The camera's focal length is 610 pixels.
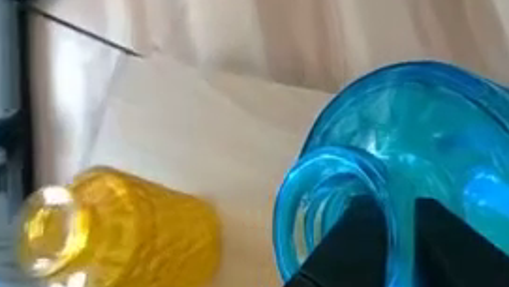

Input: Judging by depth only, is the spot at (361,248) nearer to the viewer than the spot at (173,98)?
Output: yes
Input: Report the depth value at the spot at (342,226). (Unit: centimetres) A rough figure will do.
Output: 9 cm
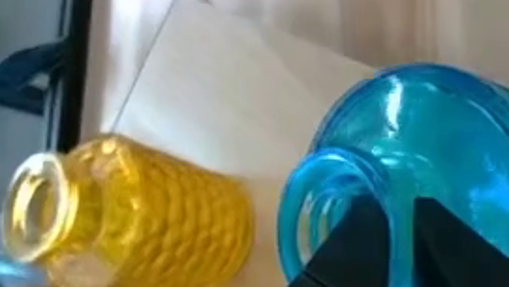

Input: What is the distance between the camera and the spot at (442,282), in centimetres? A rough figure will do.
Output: 7 cm
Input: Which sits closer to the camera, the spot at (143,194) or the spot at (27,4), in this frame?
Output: the spot at (143,194)
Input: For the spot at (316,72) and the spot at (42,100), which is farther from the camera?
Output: the spot at (42,100)
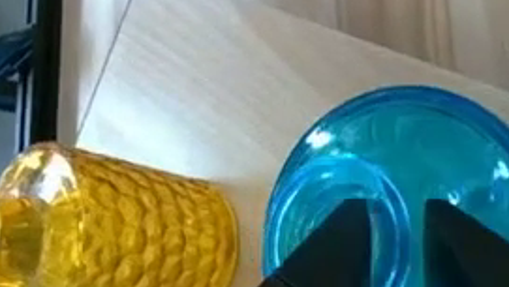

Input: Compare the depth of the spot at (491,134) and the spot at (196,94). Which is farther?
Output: the spot at (196,94)
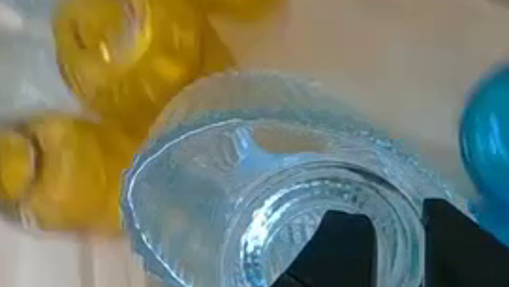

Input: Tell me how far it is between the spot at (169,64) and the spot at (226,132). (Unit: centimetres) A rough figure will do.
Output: 17 cm
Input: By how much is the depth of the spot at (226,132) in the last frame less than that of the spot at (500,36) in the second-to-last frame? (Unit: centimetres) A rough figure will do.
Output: 12 cm
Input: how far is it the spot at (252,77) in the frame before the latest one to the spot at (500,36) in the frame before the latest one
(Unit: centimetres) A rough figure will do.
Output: 11 cm
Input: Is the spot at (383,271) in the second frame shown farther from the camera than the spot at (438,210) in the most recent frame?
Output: no
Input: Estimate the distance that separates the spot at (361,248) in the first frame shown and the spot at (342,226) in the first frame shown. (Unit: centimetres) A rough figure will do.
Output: 1 cm
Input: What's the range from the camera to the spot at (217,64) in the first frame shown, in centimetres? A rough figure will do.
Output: 47 cm
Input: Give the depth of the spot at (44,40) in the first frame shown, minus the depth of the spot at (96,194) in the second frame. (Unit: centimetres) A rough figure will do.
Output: 35 cm
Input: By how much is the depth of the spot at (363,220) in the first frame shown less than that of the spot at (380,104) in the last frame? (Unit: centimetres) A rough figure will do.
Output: 24 cm
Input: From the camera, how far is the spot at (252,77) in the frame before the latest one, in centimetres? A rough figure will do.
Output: 27 cm
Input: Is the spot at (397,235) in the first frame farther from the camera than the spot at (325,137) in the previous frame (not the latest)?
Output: no
